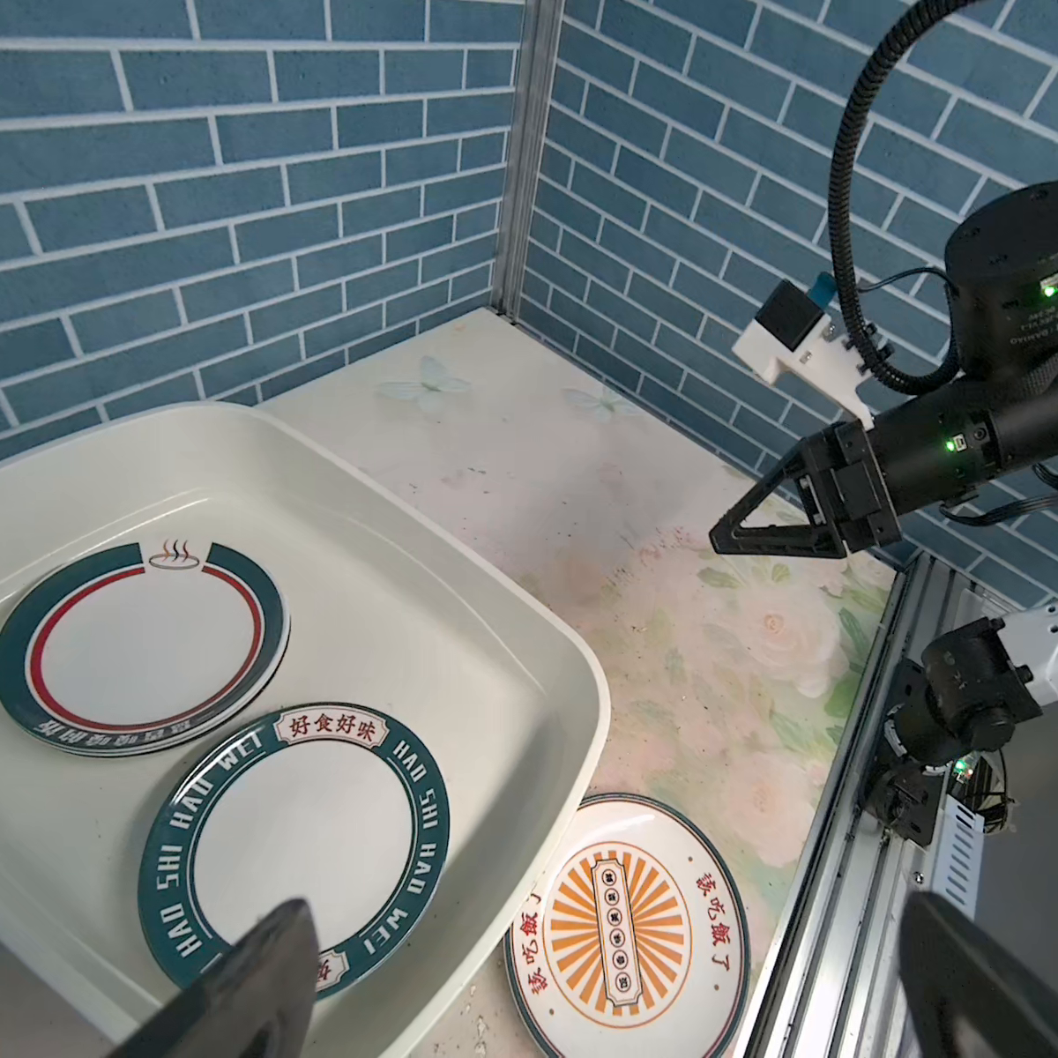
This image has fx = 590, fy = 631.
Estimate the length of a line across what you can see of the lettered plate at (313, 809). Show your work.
Physical size ≈ 18.2 cm
Opposite edges: (149, 836), (444, 859)
Size in the image = √((444 − 149)² + (859 − 836)²) = 296 px
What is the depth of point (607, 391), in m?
0.86
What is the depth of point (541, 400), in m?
0.81
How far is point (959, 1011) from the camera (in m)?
0.07
